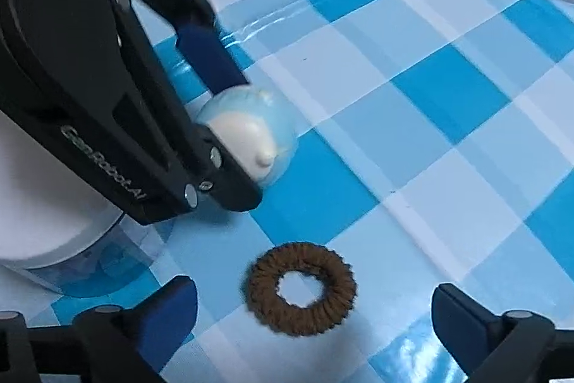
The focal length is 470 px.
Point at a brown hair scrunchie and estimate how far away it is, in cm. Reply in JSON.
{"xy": [311, 259], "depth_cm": 20.9}
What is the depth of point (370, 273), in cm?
21.9
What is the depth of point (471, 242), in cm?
22.9
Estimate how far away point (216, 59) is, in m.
0.195
